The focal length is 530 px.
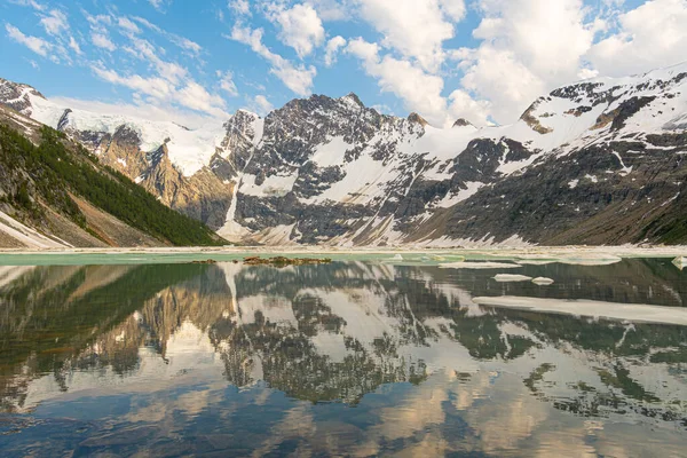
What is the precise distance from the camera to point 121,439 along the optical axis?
12.2 m

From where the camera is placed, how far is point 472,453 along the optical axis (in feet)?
37.5

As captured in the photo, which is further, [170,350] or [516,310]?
[516,310]

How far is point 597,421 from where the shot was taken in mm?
13352

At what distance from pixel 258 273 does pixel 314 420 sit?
194 ft

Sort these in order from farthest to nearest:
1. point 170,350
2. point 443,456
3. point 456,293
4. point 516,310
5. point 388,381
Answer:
point 456,293
point 516,310
point 170,350
point 388,381
point 443,456

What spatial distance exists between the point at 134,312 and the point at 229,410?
20.3m

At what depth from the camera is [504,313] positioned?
31.4 meters

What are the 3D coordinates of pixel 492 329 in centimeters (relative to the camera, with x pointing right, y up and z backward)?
(742, -498, -2636)

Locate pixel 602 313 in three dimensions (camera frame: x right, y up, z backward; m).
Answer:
(15.04, -4.88, -30.78)

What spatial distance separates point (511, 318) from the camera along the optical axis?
96.3 feet

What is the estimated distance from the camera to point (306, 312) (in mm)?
33406

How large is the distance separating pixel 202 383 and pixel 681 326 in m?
23.1

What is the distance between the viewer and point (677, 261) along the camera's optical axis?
258 ft

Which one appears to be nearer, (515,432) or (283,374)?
(515,432)

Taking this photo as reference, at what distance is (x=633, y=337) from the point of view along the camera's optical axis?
78.3ft

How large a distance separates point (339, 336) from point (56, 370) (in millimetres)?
11997

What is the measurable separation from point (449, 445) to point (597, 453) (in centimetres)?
312

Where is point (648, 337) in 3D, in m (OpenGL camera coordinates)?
(13.68, -4.85, -23.80)

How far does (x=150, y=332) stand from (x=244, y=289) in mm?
22679

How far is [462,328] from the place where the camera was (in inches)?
1061

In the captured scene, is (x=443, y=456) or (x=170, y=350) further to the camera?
(x=170, y=350)

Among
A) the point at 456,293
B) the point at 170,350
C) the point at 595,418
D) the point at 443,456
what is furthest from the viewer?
the point at 456,293
